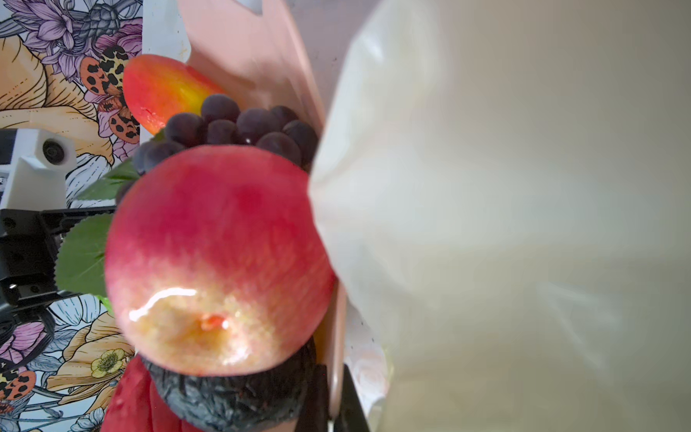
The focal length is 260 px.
Prompt: What's the distance to the spot at <76, 111> from the camera position (centimeters)? Leave out the unit.
Response: 42.9

Prompt: What's the distance to the spot at <105, 106> from the camera position (centimeters)? Leave out the unit.
Response: 45.7

Prompt: What's the distance to the spot at <165, 112> from the camera position (centimeters)? Leave out the unit.
Response: 16.3

Prompt: What's the distance to the spot at <171, 132> from the camera position (centimeters)? Leave out the unit.
Response: 10.5

Prompt: What's the distance to the spot at <342, 405> from the camera position (centimeters)? Leave out the unit.
Response: 6.9

Prompt: What's the distance to the spot at <274, 369> from the camera position (centimeters)? Leave out the unit.
Response: 8.9

